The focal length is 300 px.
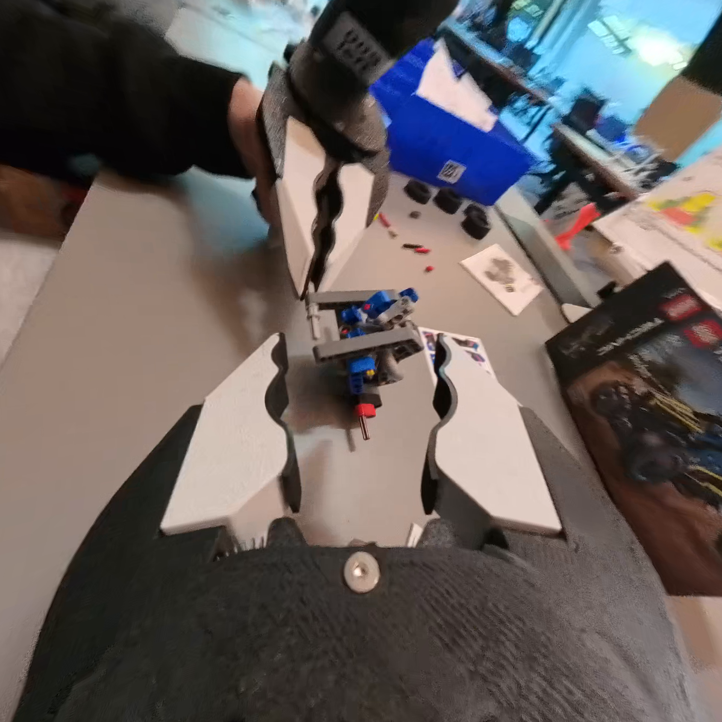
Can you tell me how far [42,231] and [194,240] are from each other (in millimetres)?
881

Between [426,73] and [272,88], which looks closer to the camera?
[272,88]

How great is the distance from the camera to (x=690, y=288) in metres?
0.265

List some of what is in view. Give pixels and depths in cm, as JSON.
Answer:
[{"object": "box", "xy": [644, 410], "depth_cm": 27.3}]

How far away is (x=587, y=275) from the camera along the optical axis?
9.662 ft

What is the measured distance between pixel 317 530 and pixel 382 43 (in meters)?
0.281

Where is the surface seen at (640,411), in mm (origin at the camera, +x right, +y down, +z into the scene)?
(255, 46, 277)

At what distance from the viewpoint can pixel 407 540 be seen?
187mm

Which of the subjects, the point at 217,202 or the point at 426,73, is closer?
the point at 217,202

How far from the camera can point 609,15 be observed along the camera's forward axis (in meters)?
4.305

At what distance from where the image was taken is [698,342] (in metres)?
0.252

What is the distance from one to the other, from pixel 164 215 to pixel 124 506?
0.258 m

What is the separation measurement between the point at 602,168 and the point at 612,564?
218.2 cm

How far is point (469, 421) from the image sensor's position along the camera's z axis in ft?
0.276

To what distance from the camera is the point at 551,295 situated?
494 millimetres

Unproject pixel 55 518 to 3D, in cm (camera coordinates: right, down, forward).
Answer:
(-13.0, 6.7, 12.9)

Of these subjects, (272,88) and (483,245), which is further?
(483,245)

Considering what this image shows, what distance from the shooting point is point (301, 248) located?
17.0 centimetres
